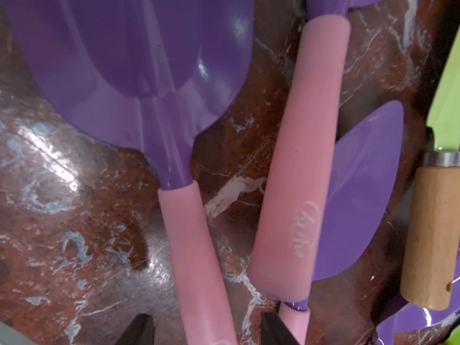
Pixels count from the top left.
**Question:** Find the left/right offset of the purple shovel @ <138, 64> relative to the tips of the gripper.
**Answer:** 2.4 centimetres left

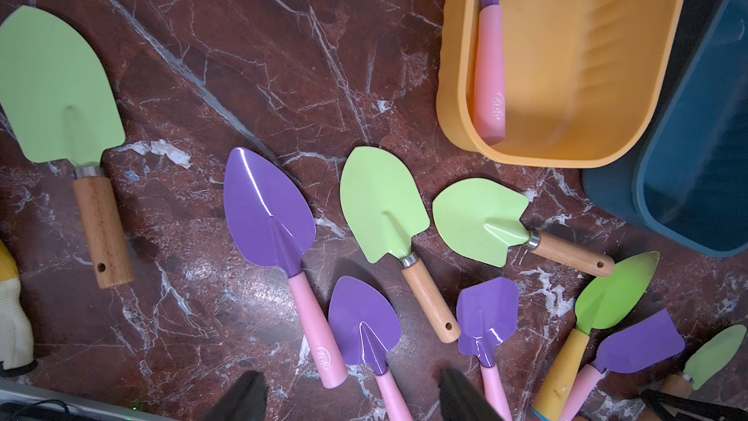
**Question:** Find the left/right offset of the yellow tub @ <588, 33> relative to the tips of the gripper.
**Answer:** 21.5 centimetres right

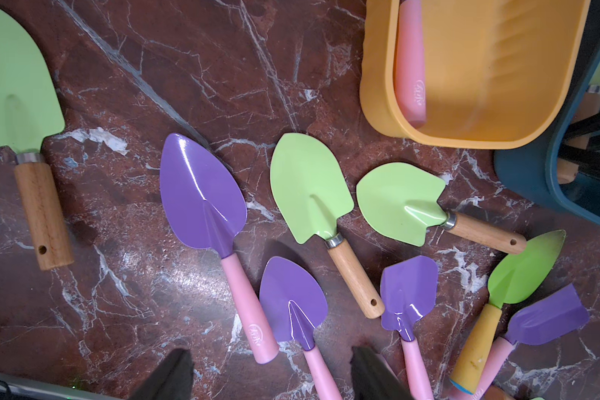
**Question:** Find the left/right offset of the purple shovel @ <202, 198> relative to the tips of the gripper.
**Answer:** 6.2 centimetres left

